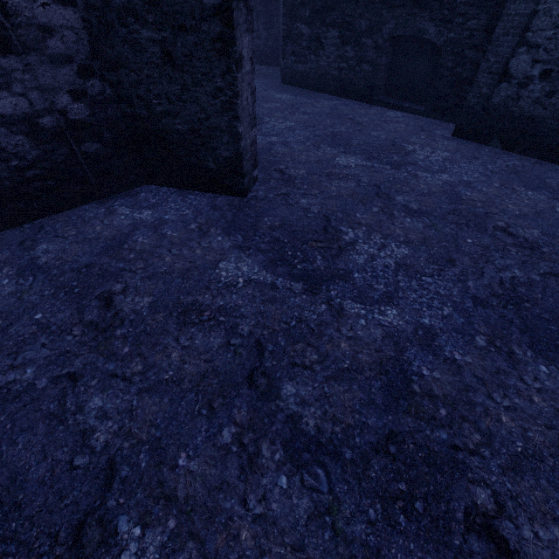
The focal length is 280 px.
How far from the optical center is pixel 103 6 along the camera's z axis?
292 cm

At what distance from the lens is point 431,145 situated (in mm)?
5602

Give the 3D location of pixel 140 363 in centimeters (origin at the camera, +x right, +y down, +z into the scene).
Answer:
(-113, 68, 227)

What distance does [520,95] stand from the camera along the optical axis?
493 centimetres

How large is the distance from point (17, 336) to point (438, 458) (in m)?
3.45

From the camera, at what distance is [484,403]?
2064 mm

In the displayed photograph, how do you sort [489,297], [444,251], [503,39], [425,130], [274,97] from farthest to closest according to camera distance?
1. [274,97]
2. [425,130]
3. [503,39]
4. [444,251]
5. [489,297]

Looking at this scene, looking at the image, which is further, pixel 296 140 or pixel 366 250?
pixel 296 140

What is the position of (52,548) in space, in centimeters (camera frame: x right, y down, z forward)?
(-123, 146, 151)

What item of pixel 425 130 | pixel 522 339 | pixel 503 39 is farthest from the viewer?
pixel 425 130

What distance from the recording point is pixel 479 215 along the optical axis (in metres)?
3.83

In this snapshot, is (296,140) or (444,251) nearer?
(444,251)

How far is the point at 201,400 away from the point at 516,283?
329 cm

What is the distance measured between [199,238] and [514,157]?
19.4 ft

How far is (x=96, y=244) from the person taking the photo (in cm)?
334

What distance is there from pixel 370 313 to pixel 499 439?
4.07ft

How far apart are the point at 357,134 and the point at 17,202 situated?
5930 mm

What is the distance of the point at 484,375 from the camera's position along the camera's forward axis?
2215 millimetres

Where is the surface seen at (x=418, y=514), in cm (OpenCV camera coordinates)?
(81, 136, 162)

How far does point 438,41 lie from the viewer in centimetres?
598

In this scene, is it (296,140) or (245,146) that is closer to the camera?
(245,146)

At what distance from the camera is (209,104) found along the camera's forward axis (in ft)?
10.9

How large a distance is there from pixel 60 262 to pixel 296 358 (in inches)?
111
